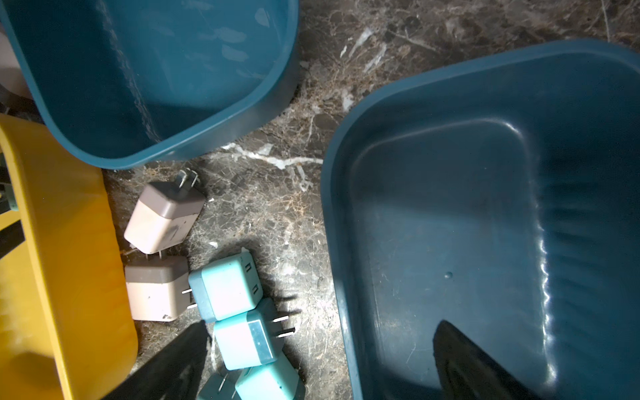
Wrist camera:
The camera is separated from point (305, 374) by 7.8 in.
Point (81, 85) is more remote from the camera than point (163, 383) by 3.4 in.
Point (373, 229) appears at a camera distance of 7.1 in.
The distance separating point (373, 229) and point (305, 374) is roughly 5.4 in.
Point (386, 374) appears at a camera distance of 7.3 in.
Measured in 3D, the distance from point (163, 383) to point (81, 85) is 7.5 in.
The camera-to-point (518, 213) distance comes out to 6.7 in.
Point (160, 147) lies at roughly 4.9 in from the camera.
